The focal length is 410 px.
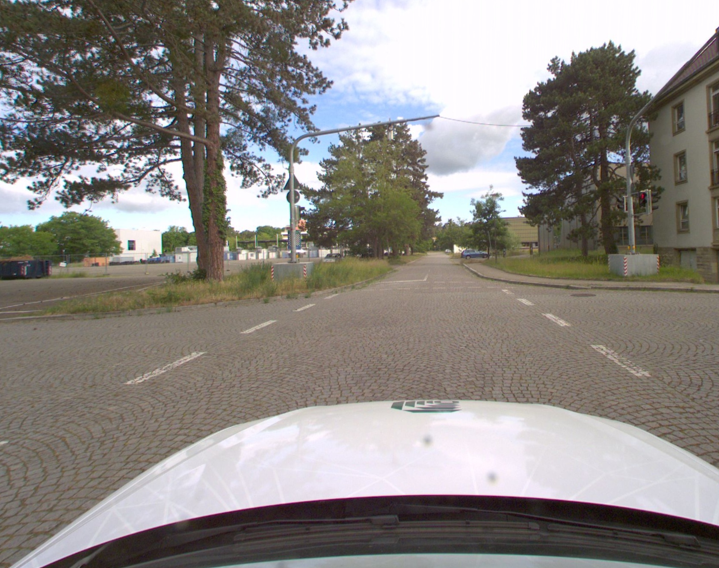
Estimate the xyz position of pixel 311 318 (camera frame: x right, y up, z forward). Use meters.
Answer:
(-1.02, -0.75, 9.87)

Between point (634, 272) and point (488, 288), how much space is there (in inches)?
247

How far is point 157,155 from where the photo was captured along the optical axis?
855 inches

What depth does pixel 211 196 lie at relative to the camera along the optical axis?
17.7m

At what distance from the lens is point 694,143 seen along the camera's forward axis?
23.8 meters

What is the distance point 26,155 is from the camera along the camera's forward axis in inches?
634

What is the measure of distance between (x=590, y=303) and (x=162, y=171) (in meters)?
21.3

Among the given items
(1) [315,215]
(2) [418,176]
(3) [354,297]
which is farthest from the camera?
(2) [418,176]

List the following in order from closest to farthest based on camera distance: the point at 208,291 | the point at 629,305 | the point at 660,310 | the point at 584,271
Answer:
the point at 660,310, the point at 629,305, the point at 208,291, the point at 584,271

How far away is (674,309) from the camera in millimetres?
8121

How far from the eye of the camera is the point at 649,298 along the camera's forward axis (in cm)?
1001

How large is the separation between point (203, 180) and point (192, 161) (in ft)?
3.53

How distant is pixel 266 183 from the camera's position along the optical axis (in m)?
24.0

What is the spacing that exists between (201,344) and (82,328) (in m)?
4.37

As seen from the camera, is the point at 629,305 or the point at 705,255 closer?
the point at 629,305

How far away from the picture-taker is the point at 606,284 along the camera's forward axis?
1457 cm

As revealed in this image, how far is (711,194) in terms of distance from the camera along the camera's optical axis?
22.6 meters

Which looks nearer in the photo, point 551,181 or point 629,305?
point 629,305

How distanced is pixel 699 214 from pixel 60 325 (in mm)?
32388

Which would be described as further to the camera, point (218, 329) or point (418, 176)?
point (418, 176)

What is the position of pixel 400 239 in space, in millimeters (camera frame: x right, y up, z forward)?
(4972, 5153, 47518)

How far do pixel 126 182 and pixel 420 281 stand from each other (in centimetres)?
1420

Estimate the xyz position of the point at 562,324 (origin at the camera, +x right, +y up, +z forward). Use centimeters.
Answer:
(376, -74, 728)
